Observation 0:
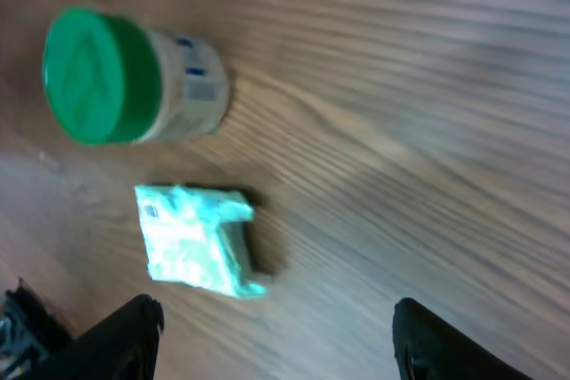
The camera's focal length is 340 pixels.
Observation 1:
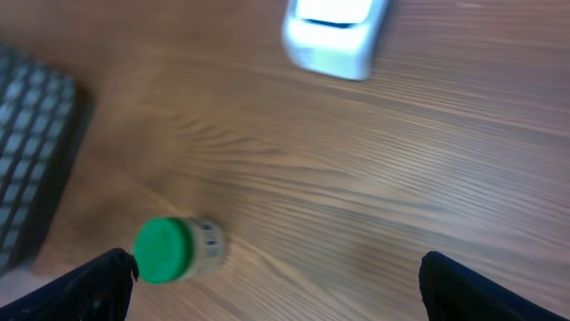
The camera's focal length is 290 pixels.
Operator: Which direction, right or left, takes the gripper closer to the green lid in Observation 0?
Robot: left
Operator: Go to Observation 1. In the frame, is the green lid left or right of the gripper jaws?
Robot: left
